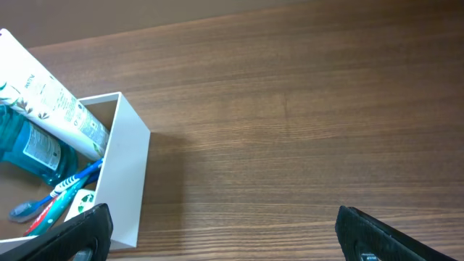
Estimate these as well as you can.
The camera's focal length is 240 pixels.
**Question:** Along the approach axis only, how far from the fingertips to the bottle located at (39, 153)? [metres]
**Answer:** 0.202 m

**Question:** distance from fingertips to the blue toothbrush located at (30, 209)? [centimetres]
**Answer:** 37.5 cm

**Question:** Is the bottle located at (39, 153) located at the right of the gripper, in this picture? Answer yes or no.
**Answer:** No

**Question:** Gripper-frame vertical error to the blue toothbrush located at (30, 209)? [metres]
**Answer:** Down 0.167 m

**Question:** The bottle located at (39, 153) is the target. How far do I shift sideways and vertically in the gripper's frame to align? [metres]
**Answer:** Left 0.261 m, then down 0.090 m

